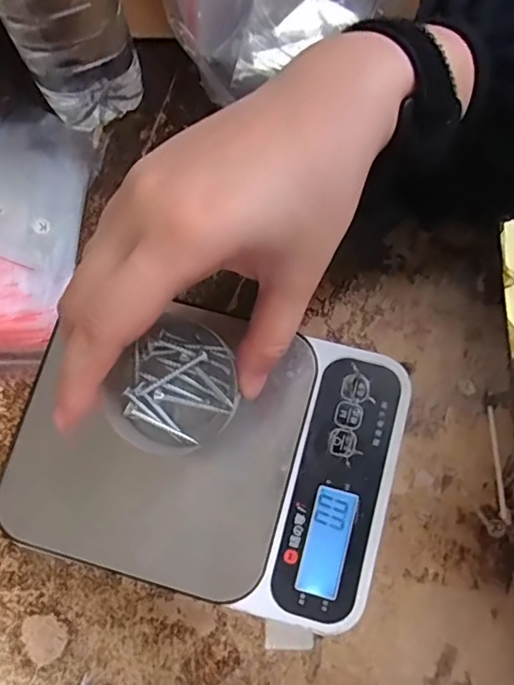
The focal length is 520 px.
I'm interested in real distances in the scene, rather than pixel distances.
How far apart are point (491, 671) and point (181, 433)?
0.202m

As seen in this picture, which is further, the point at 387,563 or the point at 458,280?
the point at 458,280

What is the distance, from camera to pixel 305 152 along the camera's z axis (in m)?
0.179

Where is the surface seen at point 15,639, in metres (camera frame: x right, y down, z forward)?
(-0.129, 0.158, 0.264)

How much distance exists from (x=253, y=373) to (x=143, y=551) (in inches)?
4.27

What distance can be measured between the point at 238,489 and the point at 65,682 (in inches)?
5.48

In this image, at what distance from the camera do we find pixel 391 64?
198mm

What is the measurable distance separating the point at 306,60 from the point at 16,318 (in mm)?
197

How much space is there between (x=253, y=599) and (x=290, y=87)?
22.4cm

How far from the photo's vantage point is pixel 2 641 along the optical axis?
264 millimetres

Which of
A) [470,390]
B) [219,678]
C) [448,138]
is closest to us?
[448,138]

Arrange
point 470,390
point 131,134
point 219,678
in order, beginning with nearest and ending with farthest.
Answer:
point 219,678 < point 470,390 < point 131,134

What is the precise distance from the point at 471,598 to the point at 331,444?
0.108 meters

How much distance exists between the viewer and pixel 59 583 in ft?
0.894

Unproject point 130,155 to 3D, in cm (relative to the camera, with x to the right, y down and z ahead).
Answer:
(-8.2, -12.0, 35.0)

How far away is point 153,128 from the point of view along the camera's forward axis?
353mm

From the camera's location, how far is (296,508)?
0.262 m

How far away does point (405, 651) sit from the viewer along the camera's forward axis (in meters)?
0.258

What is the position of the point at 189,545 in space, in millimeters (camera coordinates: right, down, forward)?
(-32, 98, 243)

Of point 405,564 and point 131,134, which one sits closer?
point 405,564

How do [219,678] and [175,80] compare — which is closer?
[219,678]

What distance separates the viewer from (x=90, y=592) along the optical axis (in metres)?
0.271

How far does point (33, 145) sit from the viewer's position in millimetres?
349
